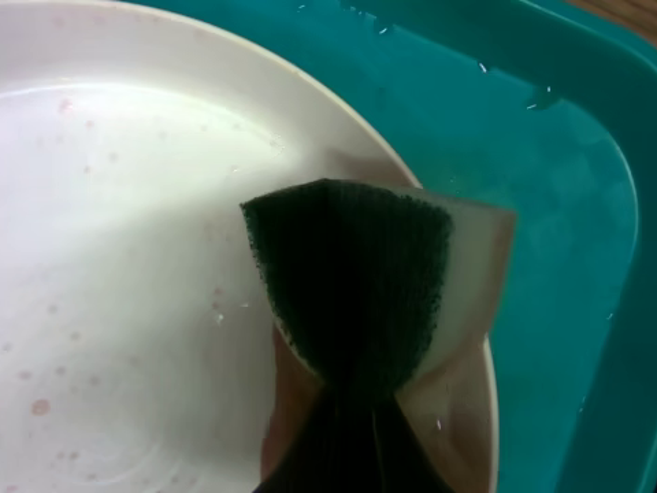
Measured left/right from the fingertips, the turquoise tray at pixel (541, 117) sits 5.2 cm to the right.
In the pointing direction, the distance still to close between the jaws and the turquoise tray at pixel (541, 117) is 5.5 cm.
